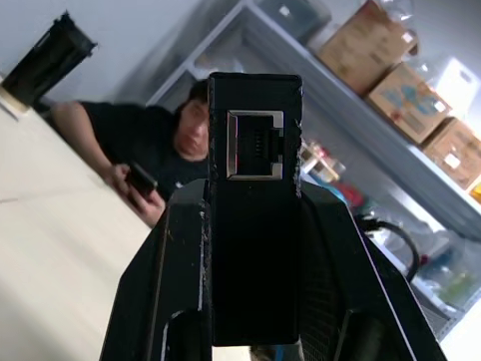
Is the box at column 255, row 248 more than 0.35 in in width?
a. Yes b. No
a

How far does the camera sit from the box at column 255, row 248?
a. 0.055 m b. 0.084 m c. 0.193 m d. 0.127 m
b

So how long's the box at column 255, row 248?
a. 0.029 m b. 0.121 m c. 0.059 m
c

